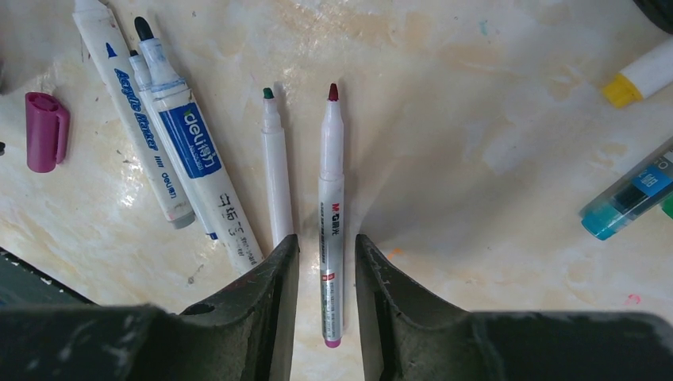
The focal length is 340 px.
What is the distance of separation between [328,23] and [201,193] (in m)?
0.083

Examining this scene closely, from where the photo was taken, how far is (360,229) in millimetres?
148

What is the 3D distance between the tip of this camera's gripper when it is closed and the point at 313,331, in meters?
0.073

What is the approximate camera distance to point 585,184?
115mm

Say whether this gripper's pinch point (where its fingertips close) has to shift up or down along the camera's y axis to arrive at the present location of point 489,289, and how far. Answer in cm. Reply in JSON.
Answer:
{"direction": "down", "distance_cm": 2.1}

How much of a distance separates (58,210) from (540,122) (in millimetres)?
244

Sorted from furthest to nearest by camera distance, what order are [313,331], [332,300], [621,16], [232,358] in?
[313,331], [332,300], [621,16], [232,358]

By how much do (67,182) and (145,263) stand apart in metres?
0.060

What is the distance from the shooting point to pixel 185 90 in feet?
0.417

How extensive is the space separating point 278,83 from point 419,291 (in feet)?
0.281

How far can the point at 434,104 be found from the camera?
11.4 cm

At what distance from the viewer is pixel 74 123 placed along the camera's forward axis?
0.159 meters

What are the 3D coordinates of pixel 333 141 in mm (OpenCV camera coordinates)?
(-1, -18, 123)

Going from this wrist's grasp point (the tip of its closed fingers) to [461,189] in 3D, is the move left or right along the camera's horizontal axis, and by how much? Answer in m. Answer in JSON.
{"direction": "right", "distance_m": 0.050}

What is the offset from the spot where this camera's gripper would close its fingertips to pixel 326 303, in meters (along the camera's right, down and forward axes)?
(-0.001, 0.032, 0.014)

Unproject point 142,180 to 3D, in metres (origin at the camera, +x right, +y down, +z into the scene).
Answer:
(-0.095, -0.006, 0.166)

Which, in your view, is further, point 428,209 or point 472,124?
point 428,209

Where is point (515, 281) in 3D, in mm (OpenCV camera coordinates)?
(74, 37, 142)

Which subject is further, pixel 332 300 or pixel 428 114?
pixel 332 300

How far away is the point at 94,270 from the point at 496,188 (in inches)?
9.43

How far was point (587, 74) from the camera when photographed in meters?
0.099

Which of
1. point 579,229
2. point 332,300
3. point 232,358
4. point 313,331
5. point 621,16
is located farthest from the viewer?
point 313,331

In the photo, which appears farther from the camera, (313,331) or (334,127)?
(313,331)

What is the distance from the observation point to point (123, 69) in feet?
0.424

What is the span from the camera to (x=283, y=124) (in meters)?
0.132

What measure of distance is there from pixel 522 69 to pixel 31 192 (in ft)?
0.823

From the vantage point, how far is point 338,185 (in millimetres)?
132
